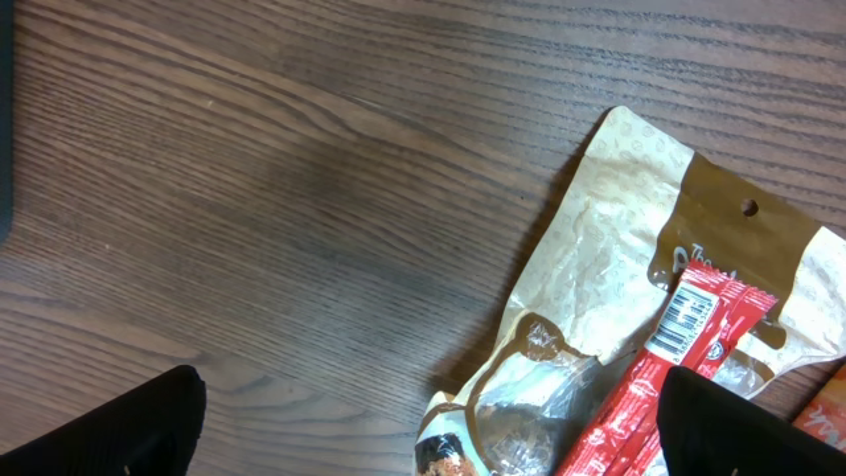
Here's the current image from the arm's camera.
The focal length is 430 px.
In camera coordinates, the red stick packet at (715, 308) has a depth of 7 inches.
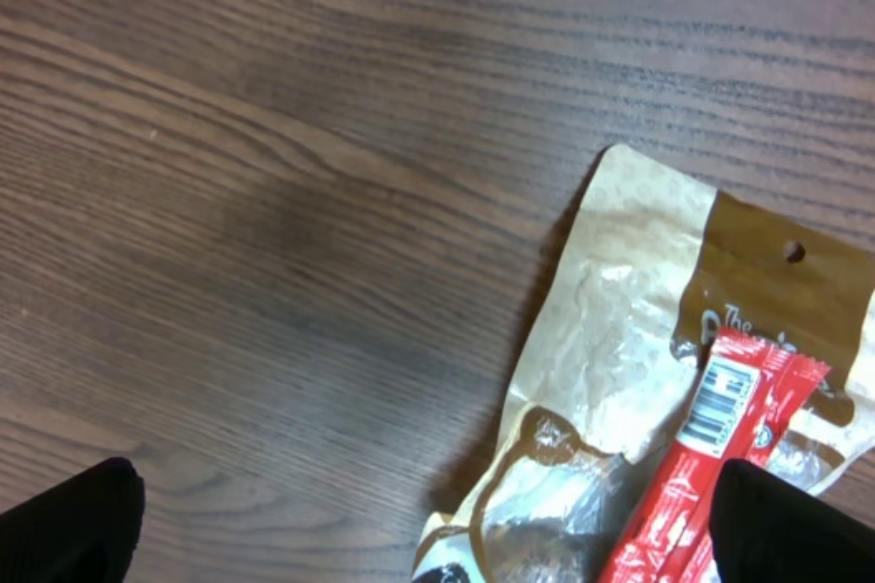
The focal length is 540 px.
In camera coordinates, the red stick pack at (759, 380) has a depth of 7 inches.
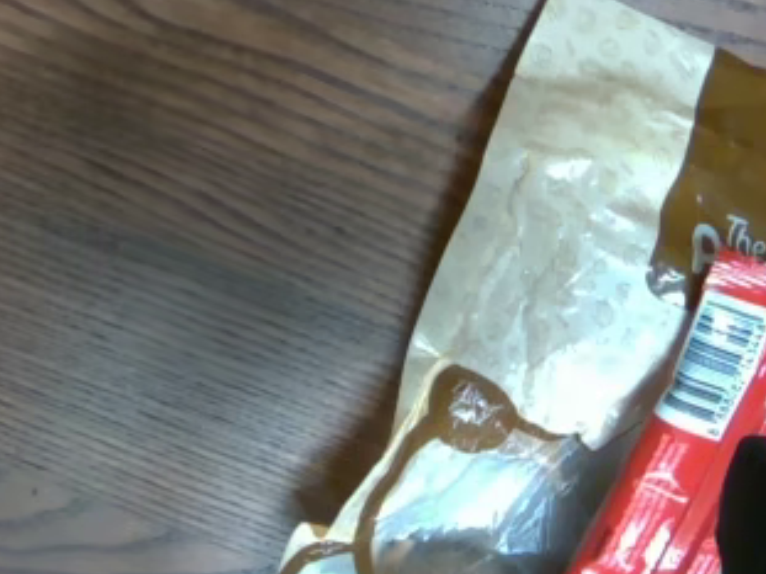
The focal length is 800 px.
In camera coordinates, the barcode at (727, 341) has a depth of 7 inches.
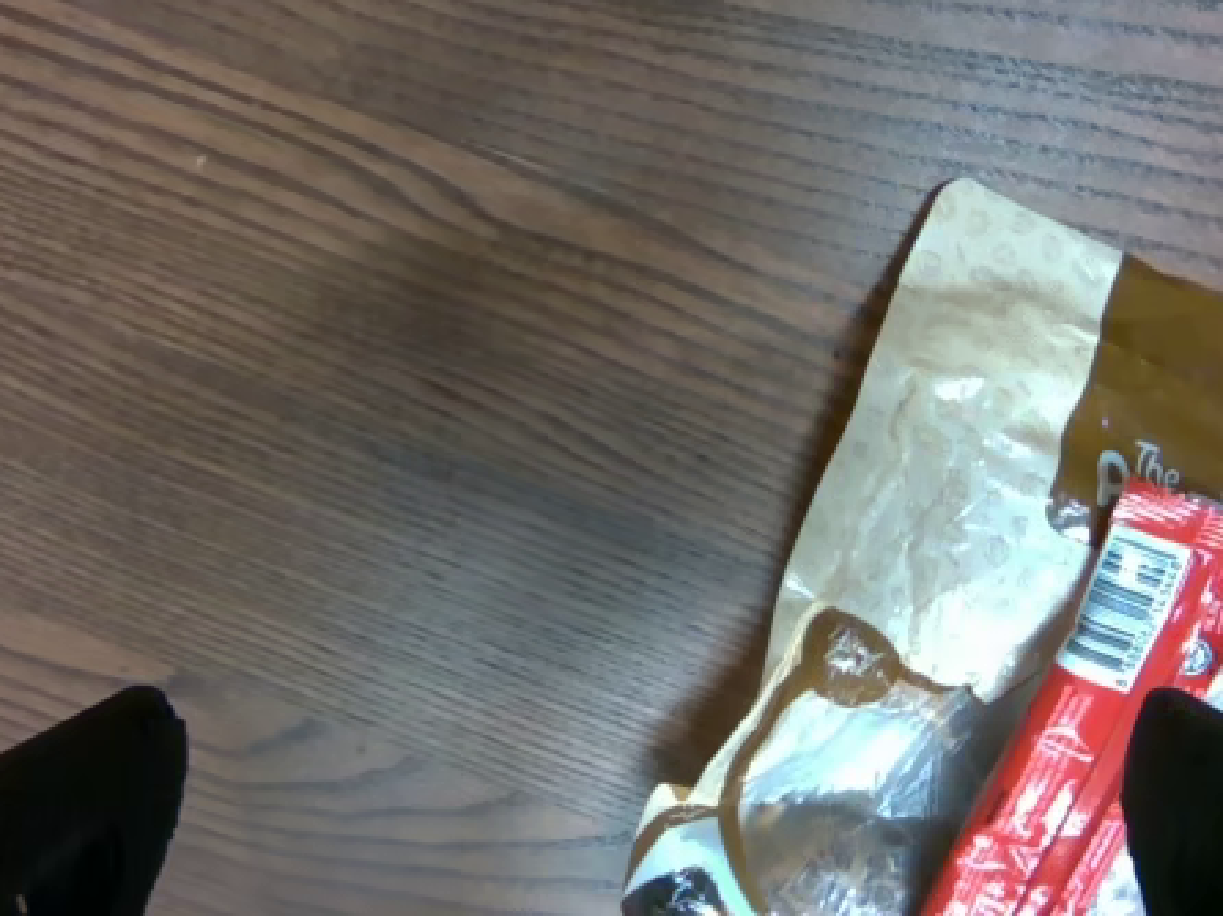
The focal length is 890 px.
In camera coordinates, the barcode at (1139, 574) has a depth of 7 inches.
